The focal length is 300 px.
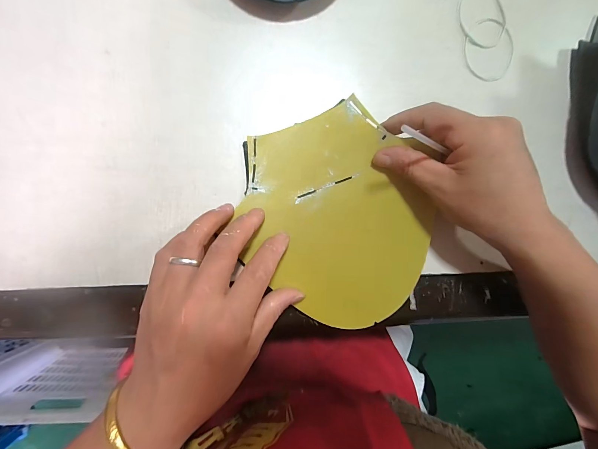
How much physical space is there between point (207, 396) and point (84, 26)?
29.0 cm

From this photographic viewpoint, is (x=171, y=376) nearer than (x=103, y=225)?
Yes

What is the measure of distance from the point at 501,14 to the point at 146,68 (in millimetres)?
318

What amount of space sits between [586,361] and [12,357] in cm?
110.7

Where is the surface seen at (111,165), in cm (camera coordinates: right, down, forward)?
(-14.8, -4.7, 24.4)

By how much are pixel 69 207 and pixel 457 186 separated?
29.1cm

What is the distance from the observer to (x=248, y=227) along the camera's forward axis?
0.219 meters

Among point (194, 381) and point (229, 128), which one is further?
point (229, 128)

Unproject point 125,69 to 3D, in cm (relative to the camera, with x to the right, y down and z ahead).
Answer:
(-14.0, -12.5, 24.5)

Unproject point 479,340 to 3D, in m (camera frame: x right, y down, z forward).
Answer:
(0.611, 0.390, 0.995)

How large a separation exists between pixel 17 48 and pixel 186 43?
12.6 centimetres

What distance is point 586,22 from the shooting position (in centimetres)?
26.7

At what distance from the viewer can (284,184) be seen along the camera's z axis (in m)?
0.247

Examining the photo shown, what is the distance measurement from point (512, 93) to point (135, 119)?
1.085 ft

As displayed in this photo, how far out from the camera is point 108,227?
24.3 cm

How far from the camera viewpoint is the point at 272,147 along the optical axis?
246 mm

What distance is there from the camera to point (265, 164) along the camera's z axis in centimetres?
24.7

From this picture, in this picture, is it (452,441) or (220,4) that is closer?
(452,441)

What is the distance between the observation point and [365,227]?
0.252 meters

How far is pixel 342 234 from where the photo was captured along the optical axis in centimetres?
25.4

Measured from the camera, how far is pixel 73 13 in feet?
0.785
